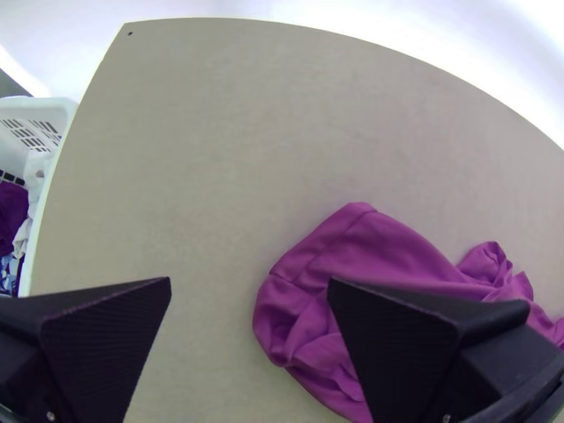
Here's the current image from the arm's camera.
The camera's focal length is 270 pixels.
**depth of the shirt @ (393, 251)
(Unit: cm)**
20 centimeters

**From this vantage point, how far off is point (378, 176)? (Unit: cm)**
24 centimeters

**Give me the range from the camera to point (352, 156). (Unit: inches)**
10 inches

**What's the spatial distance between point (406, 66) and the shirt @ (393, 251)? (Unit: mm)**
229 millimeters

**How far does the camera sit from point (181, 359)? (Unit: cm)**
20 centimeters

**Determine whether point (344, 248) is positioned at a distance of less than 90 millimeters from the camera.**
no

